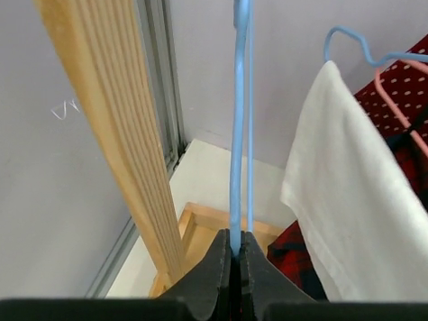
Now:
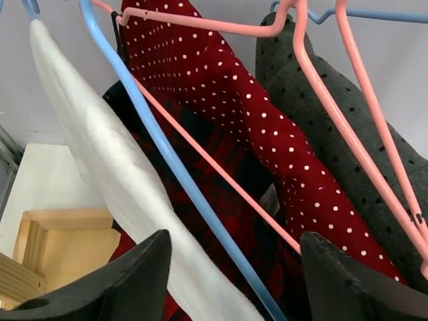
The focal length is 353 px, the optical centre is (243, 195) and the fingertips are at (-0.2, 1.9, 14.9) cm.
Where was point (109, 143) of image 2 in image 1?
[408, 203]
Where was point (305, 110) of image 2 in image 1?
out of view
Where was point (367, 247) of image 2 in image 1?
out of view
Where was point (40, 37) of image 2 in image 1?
[334, 78]
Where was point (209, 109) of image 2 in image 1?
out of view
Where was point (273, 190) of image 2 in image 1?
out of view
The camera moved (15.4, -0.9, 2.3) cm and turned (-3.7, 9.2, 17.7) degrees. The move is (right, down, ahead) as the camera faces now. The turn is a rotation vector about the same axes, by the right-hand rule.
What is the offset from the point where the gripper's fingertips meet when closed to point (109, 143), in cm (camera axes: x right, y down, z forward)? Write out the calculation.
Same point in image 1: (408, 203)
Lens distortion: small
Without the rotation = (408, 203) rotated by (3.7, -9.2, -17.7) degrees = (336, 141)
Parallax in x = 336 − 109 = 227 px
Pixels from centre = 336 − 243 = 93 px
Depth = (focal length × move right − pixels from centre × move ahead) ÷ parallax = (353 × 15.4 − 93 × 2.3) ÷ 227 = (5436.2 − 213.9) ÷ 227 = 5222.3 ÷ 227 = 23.0 cm
Right of the camera = (x − centre x) × depth ÷ focal length = (109 − 243) × 23.0 ÷ 353 = -8.7 cm
Down from the camera = (y − centre y) × depth ÷ focal length = (143 − 195) × 23.0 ÷ 353 = -3.4 cm
From the fingertips = (right, down, depth) − fingertips = (-8.7, -3.4, 23.0) − (-0.2, 1.9, 14.9) = (-8.5, -5.3, 8.1) cm
Between the fingers? no
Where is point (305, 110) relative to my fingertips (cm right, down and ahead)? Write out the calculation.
Same point in image 1: out of view, so can't triangulate
Depth ≈ 28.2 cm
Right of the camera = (x − centre x) × depth ÷ focal length = (305 − 243) × 28.2 ÷ 353 = 5.0 cm
Down from the camera = (y − centre y) × depth ÷ focal length = (110 − 195) × 28.2 ÷ 353 = -6.8 cm
From the fingertips = (right, down, depth) − fingertips = (5.0, -6.8, 28.2) − (-0.2, 1.9, 14.9) = (5.2, -8.7, 13.3) cm
Between the fingers? no
